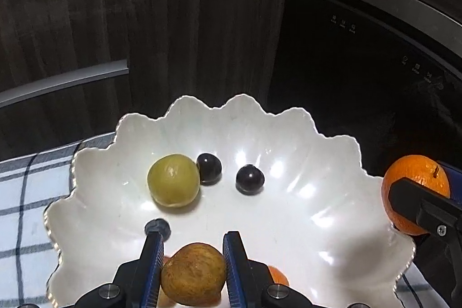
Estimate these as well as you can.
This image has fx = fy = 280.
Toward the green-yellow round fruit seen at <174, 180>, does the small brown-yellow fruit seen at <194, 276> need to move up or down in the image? up
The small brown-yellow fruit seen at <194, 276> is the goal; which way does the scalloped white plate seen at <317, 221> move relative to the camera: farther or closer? closer
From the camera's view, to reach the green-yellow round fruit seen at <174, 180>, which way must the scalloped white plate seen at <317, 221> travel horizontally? left
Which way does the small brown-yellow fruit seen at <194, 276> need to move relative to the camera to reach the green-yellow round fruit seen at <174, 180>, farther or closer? farther
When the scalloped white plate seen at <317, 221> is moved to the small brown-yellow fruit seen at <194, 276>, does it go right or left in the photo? left
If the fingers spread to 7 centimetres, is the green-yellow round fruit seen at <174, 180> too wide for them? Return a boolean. False
